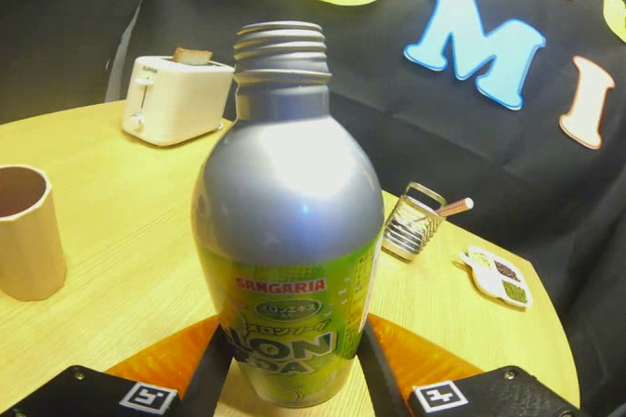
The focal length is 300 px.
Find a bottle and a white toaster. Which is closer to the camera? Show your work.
Bottle: at (289, 192), depth ≈ 7.6 cm
White toaster: at (177, 92), depth ≈ 48.3 cm
Depths: 7.6 < 48.3
Closer to the camera: bottle
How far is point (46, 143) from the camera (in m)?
0.45
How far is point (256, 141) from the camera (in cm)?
8.0
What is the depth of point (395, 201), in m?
0.59
